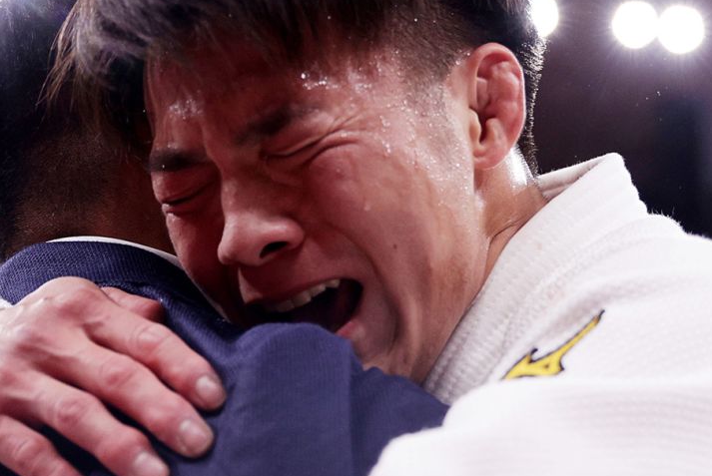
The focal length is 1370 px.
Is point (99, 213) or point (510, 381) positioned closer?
point (510, 381)

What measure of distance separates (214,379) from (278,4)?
0.27 meters

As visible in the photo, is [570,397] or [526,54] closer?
[570,397]

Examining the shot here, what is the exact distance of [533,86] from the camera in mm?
1252

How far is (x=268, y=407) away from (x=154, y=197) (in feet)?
1.23

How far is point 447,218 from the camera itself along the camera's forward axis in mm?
1007

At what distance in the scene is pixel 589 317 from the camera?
2.68 ft

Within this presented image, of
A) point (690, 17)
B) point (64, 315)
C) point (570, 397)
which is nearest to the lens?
point (570, 397)

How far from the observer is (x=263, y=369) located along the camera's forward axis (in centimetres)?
76

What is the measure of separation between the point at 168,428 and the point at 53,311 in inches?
5.6

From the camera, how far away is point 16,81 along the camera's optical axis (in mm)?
1117

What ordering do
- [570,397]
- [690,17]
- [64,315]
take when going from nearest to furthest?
[570,397] < [64,315] < [690,17]

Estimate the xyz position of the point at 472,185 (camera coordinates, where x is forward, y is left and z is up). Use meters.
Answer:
(1.05, -0.09, 0.04)

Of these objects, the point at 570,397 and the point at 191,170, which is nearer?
the point at 570,397

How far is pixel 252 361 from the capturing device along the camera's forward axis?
30.2 inches

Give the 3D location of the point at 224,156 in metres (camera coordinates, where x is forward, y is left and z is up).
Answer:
(0.95, 0.09, 0.06)

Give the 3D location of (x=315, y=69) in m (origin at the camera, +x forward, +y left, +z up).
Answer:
(0.95, 0.03, 0.12)

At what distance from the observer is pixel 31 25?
1.12 m

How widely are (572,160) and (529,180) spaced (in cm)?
13

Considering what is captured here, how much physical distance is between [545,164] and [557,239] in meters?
0.33

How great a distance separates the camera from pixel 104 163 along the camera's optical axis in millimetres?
1066

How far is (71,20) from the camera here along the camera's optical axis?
1.03m

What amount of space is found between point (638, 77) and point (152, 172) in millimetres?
1538
